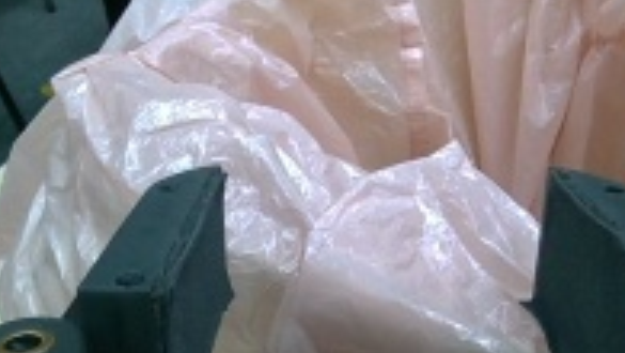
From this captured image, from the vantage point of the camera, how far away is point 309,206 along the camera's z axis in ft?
0.37

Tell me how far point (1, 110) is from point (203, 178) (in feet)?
6.29

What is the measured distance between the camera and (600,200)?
0.293 ft

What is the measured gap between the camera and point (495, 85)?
236mm

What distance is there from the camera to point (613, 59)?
21.7 centimetres

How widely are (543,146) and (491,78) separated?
0.03 m

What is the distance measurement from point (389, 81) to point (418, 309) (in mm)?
134

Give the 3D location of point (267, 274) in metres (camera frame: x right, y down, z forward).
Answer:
(-0.006, 0.014, 0.096)

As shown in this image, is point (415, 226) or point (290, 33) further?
point (290, 33)

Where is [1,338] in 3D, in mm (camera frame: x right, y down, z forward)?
(-31, 16, 69)

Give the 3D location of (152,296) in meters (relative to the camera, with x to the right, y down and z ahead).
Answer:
(-0.016, 0.012, 0.071)

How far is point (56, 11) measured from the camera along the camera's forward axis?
2254mm

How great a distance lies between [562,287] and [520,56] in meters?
0.15

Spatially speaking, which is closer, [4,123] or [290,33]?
[290,33]

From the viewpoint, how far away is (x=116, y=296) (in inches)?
2.79

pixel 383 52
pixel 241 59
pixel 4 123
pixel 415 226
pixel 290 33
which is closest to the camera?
pixel 415 226

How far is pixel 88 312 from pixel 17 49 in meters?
2.21

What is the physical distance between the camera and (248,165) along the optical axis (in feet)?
0.37

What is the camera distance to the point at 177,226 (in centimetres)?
8.3

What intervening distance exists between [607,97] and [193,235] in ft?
0.59

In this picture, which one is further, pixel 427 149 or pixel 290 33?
pixel 427 149

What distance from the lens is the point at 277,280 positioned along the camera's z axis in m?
0.10

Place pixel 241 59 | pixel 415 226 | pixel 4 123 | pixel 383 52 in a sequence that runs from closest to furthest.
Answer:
1. pixel 415 226
2. pixel 241 59
3. pixel 383 52
4. pixel 4 123
